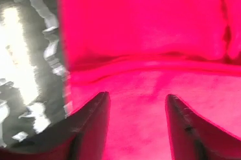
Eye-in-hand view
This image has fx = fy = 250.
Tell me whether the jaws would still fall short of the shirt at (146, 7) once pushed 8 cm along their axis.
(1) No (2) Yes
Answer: 1
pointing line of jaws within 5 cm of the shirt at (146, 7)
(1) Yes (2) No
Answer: 1
